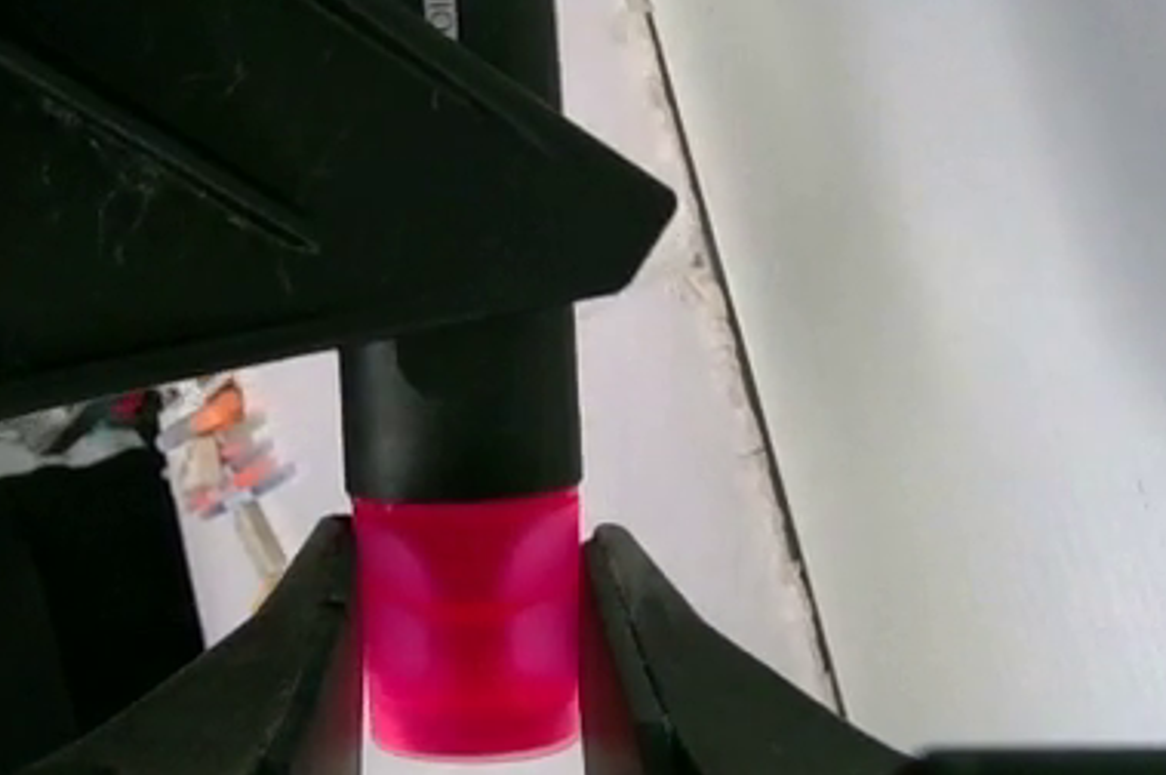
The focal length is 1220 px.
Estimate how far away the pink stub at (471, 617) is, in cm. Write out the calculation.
Real size ≈ 2.9 cm
Opposite edges: (467, 507), (478, 758)
Apparent size = √((478 − 467)² + (758 − 507)²) = 251 px
Depth = focal length × real size / apparent size = 1220 × 2.9 / 251 = 14.1 cm
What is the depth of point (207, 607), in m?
0.852
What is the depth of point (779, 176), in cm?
37.1
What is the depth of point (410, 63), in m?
0.121
